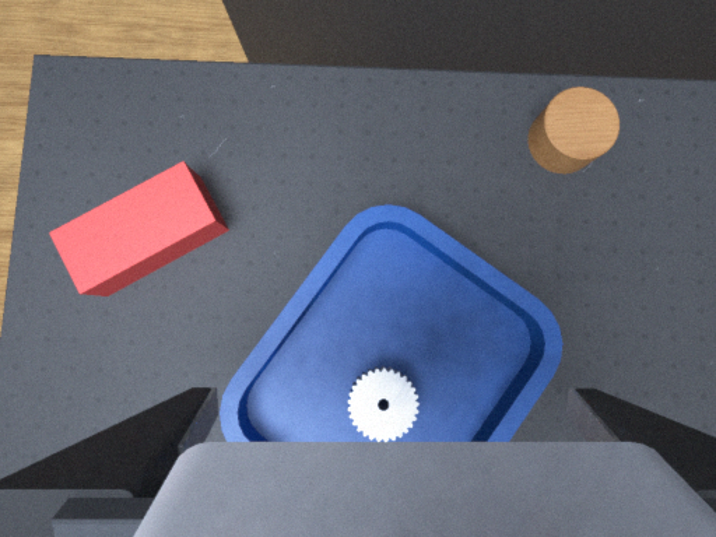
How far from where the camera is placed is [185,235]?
20.9 cm

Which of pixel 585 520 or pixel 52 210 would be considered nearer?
pixel 585 520

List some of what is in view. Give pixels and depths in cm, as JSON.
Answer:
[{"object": "gear", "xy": [386, 414], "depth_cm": 20.7}, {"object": "tray", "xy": [404, 326], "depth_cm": 22.4}, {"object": "cylinder", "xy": [574, 130], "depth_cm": 21.3}, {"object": "block", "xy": [139, 231], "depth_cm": 20.9}]

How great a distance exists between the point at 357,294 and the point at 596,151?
12.3cm

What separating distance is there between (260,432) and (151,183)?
0.12 meters

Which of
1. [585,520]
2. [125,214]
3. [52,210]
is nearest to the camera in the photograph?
[585,520]

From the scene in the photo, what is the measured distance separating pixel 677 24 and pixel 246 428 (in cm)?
67.7

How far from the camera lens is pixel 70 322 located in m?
0.23

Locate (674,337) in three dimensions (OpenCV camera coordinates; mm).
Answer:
(147, 32, 226)

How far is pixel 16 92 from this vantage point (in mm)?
1196

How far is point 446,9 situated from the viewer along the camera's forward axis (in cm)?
57.4

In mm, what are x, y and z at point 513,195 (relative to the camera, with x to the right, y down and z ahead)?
(75, -35, 234)

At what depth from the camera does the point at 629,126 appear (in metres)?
0.24

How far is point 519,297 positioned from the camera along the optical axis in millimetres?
208

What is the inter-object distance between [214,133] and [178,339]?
10.0 cm

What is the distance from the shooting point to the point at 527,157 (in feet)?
0.77

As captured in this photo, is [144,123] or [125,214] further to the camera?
[144,123]

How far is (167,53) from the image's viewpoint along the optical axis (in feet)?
3.95
